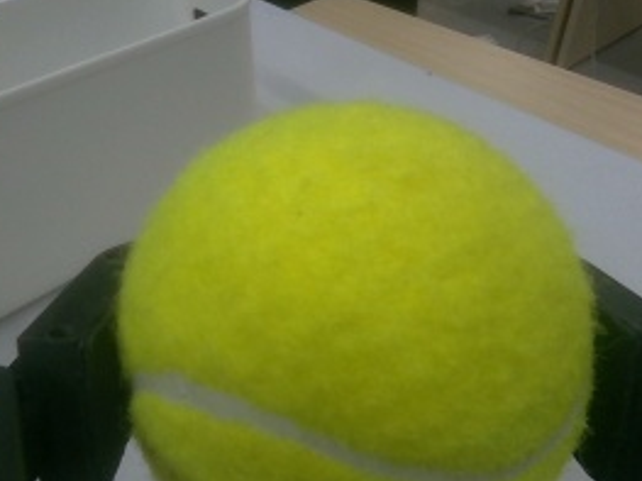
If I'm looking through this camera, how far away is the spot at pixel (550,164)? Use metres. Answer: 0.287 metres
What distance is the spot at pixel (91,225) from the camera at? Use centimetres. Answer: 22.1 centimetres
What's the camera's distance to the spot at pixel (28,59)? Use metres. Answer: 0.250 metres
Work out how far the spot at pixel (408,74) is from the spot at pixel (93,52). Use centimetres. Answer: 20.2 centimetres
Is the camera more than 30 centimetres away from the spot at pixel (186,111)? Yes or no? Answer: no
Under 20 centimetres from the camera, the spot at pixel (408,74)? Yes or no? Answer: no
